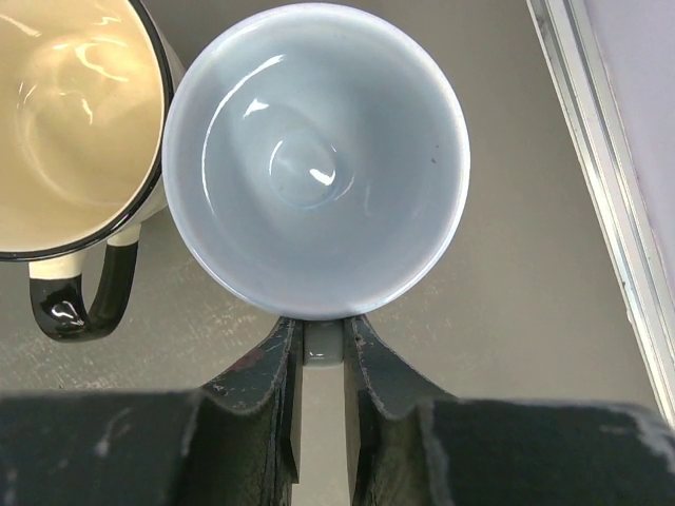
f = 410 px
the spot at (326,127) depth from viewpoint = 0.15 meters.
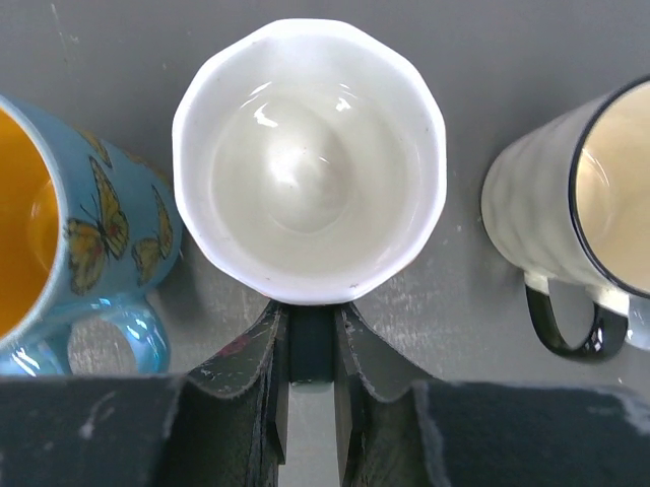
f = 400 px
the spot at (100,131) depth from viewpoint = 0.22 meters.
